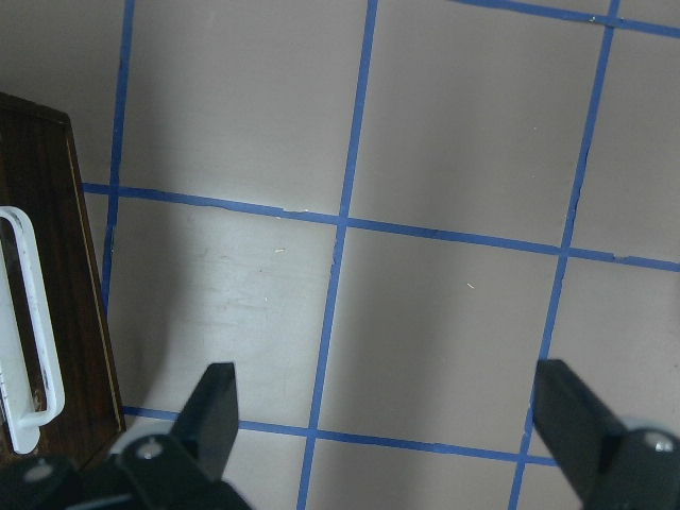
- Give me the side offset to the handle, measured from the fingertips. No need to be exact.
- Left by 10 inches.
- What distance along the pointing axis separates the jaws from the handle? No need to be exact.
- 7 inches.
